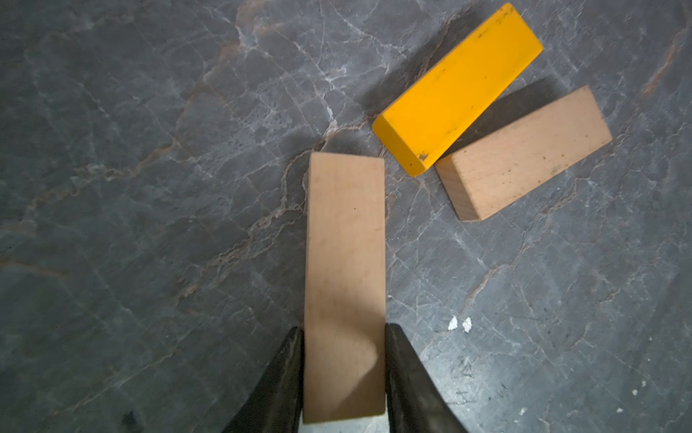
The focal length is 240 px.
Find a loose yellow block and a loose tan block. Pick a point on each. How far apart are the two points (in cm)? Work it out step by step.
Loose yellow block: pixel (458, 87), depth ≈ 10.3 cm
Loose tan block: pixel (525, 154), depth ≈ 10.7 cm
Offset across the image ≈ 4.1 cm
Depth offset = 10.7 - 10.3 = 0.4 cm
Straight-line distance = √(offset across the image² + depth offset²) = √(4.1² + 0.4²) = 4.1 cm
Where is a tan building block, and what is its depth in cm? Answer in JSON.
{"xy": [345, 285], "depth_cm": 8.4}
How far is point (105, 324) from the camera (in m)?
0.083
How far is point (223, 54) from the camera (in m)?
0.101
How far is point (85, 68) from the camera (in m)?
0.090
